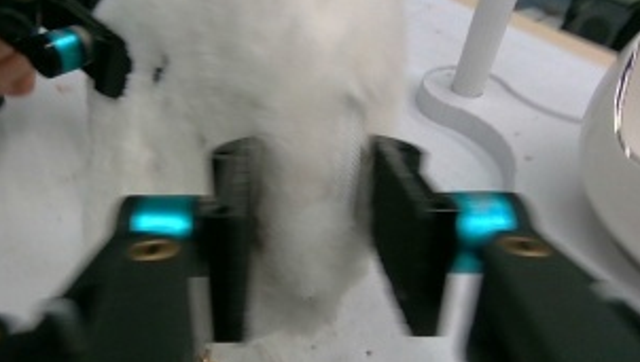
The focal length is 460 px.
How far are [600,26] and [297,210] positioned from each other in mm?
1613

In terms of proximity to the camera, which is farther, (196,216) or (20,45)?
(20,45)

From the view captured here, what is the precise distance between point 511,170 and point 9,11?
24.4cm

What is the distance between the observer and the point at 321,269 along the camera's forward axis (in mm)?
104

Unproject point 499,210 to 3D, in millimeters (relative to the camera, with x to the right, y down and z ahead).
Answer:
(33, 6, 89)

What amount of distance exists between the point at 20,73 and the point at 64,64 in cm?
9.1

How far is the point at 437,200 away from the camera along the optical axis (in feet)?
0.294

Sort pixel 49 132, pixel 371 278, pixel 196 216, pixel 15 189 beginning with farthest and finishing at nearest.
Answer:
pixel 49 132 → pixel 15 189 → pixel 371 278 → pixel 196 216

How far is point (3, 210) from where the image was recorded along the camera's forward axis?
0.221m

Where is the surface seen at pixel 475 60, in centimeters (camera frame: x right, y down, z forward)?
(9.3, -7.3, 29.2)

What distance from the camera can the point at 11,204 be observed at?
225mm

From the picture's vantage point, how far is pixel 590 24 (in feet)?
4.745

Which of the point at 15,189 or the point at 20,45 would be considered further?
the point at 15,189

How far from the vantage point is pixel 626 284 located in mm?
199

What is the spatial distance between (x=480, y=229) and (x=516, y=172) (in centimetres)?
18.0

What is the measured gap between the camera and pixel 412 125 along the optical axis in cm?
30.0

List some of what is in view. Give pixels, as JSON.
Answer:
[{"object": "fur", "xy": [272, 85]}]

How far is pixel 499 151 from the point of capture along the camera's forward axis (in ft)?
0.908
